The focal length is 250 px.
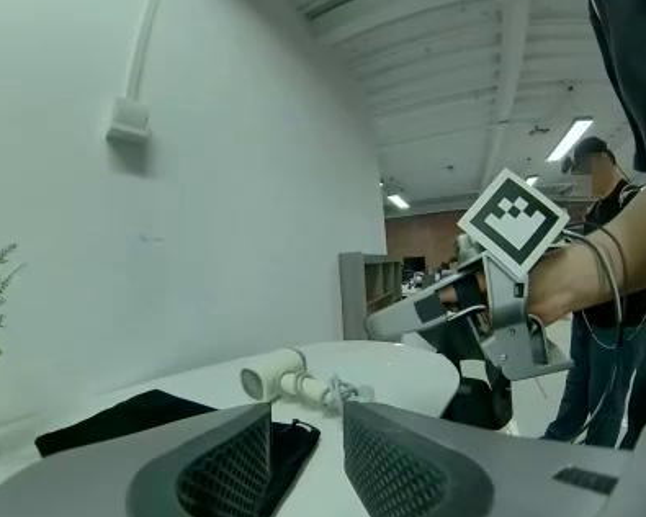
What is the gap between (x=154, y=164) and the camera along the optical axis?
527mm

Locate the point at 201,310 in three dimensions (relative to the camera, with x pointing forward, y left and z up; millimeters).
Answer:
(604, 324, -134)

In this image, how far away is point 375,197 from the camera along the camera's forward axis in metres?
2.142

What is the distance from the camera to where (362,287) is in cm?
128.4

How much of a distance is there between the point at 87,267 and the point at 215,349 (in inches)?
15.07

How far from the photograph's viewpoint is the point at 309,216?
1.151m

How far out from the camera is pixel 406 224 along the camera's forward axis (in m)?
5.118

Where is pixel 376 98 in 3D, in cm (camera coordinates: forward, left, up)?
(270.4, -65.3, 191.7)

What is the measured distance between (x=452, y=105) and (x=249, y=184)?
3.226m

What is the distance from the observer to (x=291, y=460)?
0.753ft

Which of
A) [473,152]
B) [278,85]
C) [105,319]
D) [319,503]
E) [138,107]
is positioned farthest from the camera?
[473,152]

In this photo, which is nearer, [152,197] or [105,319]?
[105,319]

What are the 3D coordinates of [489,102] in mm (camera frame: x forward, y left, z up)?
(2577, -2107, 2015)

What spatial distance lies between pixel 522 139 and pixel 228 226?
15.066 feet

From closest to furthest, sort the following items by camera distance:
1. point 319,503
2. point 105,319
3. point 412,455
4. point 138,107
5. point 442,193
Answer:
point 412,455 < point 319,503 < point 105,319 < point 138,107 < point 442,193

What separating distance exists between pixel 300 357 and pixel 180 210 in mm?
480

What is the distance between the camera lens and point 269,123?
3.112ft

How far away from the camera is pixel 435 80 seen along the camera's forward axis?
2373 millimetres

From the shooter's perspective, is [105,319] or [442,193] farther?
[442,193]

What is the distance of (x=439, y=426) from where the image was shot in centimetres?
7.5

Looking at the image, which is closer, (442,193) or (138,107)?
(138,107)

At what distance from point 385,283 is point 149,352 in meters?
1.422

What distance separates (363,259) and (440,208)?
4349 millimetres
